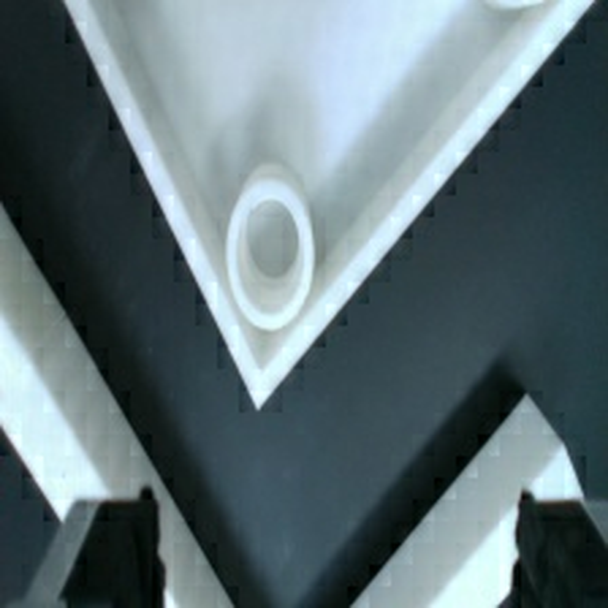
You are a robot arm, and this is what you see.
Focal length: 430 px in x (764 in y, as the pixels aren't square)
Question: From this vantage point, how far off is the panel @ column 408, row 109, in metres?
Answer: 0.179 metres.

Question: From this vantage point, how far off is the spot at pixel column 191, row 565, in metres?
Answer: 0.191 metres.

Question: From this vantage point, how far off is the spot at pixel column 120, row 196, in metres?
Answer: 0.180 metres.

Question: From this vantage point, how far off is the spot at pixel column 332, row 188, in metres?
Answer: 0.183 metres.

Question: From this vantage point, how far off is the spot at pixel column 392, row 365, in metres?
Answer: 0.199 metres.

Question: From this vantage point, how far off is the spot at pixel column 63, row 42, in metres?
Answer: 0.169 metres.

